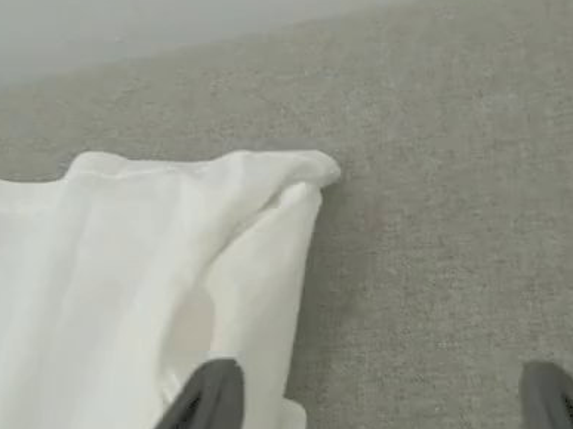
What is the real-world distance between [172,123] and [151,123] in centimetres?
1.1

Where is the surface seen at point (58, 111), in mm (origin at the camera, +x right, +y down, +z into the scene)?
(-109, -49, 378)

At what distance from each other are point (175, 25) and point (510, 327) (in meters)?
0.39

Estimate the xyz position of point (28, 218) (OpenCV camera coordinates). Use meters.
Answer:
(-0.103, 0.002, 0.310)

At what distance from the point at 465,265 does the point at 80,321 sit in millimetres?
129

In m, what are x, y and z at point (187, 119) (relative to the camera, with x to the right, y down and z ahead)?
(-0.043, -0.041, 0.333)

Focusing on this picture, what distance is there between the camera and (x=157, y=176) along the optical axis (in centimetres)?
28.0

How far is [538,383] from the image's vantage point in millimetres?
97

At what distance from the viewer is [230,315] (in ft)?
0.66

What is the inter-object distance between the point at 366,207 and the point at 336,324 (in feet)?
0.16

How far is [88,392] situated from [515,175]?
157 millimetres

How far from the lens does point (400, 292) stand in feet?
0.75

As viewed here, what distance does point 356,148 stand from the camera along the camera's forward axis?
28.2 centimetres

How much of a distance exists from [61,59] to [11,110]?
0.593ft

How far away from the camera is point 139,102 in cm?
35.9

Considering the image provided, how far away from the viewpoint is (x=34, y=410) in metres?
0.24

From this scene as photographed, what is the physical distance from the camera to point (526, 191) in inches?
9.45

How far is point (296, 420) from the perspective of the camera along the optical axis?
0.689ft
